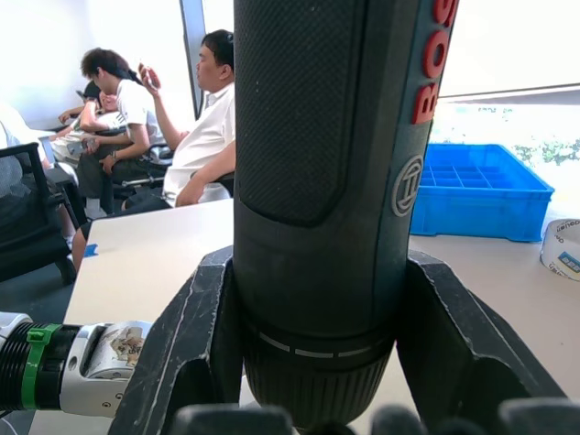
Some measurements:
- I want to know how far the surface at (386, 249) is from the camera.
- Close to 0.065 m.
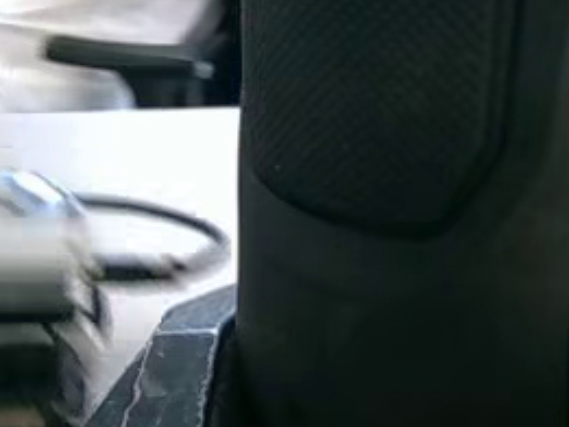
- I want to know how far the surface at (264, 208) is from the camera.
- Close to 0.069 m.
